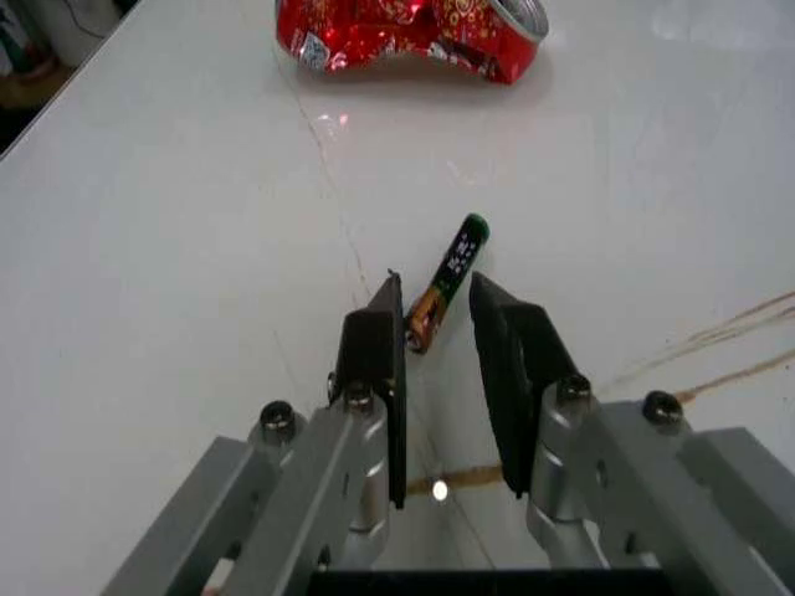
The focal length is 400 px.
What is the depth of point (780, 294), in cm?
11.8
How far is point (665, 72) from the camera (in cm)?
17.8
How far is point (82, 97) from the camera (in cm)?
22.5
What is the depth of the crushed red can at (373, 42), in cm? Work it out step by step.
Real size ≈ 12.4 cm
Edges: (278, 42), (540, 42)
Size in the image = 540 - 278 = 262 px
Depth = focal length × real size / size in the image = 400 × 12.4 / 262 = 18.9 cm
